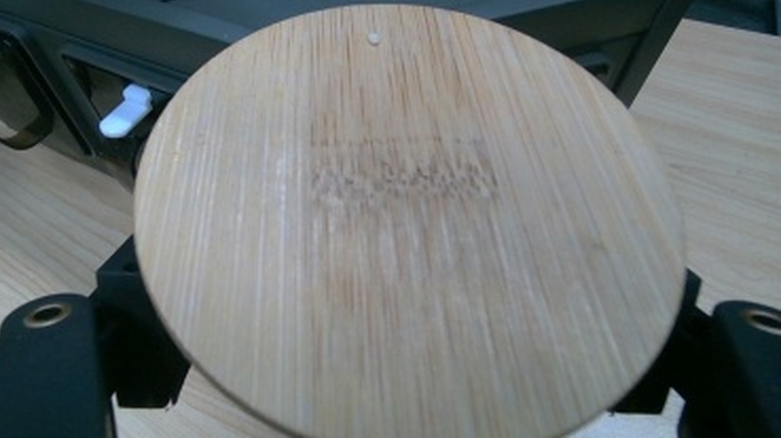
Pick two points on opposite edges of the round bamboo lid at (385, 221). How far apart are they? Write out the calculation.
Physical size ≈ 8.1 cm
Endpoints: (136, 221), (682, 221)
Apparent size = 682 - 136 = 546 px
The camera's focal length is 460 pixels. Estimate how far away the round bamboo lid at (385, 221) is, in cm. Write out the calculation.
Distance = focal length * physical size / apparent size = 460 * 8.1 / 546 = 6.8 cm
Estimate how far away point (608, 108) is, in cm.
8.0
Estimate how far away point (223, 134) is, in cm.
7.8
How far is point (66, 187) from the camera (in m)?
0.29
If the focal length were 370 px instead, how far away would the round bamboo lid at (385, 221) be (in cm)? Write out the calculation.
Distance = focal length * physical size / apparent size = 370 * 8.1 / 546 = 5.5 cm
